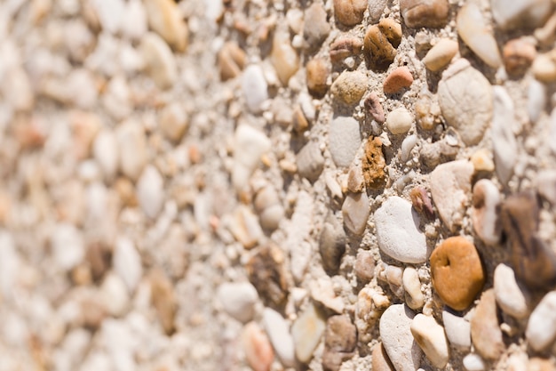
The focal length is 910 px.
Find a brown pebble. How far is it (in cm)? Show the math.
Position in the image: (456, 272)
Edge pixels: (453, 237), (461, 310)
Apparent size = √((461 − 453)² + (310 − 237)²) = 73 px
Real size ≈ 1.9 cm
Distance from the camera = focal length × real size / apparent size = 910 × 1.9 / 73 = 23.7 cm
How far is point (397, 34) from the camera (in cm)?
25.2
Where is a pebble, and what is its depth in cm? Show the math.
Position in the image: (465, 100)
Edge pixels: (457, 60), (475, 143)
Apparent size = √((475 − 457)² + (143 − 60)²) = 85 px
Real size ≈ 2.2 cm
Distance from the camera = focal length × real size / apparent size = 910 × 2.2 / 85 = 23.6 cm
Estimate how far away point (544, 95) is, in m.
0.214
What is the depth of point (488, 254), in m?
0.233
